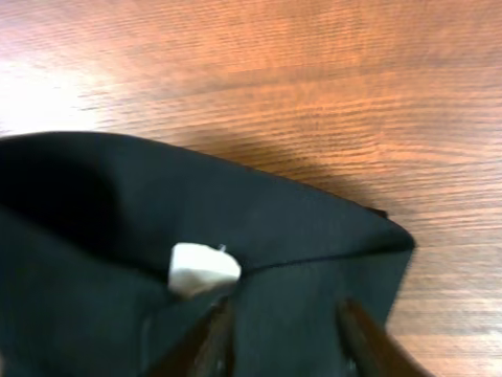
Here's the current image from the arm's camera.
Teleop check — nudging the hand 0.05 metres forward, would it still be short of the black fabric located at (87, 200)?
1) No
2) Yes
2) Yes
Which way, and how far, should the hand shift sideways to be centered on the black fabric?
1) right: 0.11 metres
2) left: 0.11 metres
2) left: 0.11 metres
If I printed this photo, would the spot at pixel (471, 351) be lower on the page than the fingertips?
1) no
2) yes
2) yes
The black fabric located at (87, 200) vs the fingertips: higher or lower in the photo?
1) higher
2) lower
1) higher
